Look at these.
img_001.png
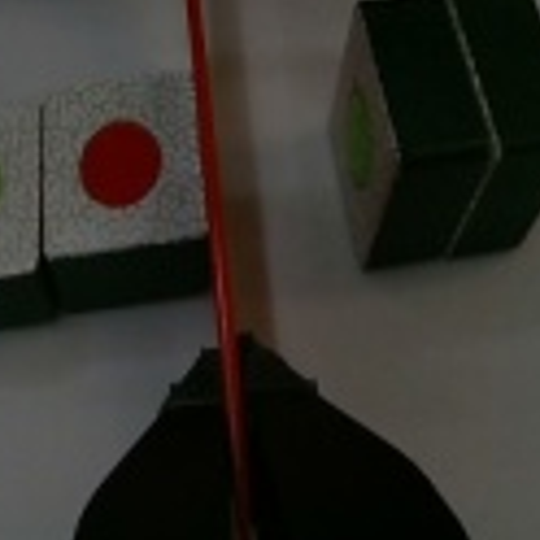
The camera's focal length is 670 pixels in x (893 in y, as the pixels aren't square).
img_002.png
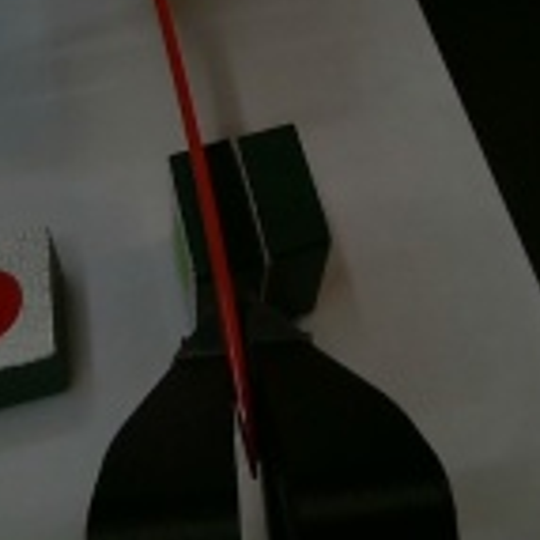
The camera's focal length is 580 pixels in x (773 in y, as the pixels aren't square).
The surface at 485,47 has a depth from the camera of 10.8 inches.
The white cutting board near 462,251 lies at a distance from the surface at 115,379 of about 5.3 inches.
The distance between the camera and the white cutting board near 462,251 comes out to 8.9 inches.
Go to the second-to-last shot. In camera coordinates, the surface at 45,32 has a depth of 7.8 inches.
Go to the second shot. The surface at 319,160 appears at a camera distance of 9.5 inches.
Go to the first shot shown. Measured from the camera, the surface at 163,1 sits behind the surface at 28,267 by 2.5 inches.
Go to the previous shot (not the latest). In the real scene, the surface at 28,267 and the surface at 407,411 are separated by 3.6 inches, point to point.
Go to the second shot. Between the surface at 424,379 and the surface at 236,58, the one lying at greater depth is the surface at 236,58.
